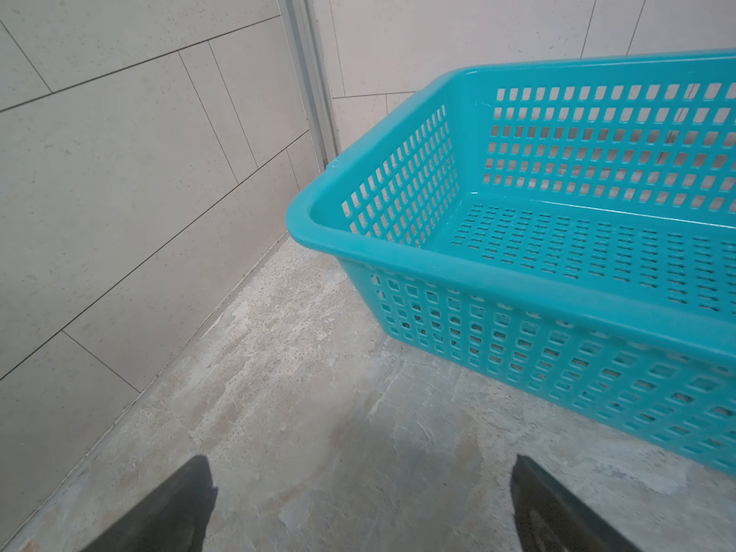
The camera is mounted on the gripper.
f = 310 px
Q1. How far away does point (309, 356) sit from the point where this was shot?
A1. 22.1 centimetres.

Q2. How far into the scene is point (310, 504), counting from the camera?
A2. 15.5 centimetres.

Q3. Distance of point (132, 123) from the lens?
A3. 23.9 centimetres.

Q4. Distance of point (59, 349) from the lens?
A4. 21.8 centimetres.

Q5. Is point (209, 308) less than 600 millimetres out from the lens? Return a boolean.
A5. True

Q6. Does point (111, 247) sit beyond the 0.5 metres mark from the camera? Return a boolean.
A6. False

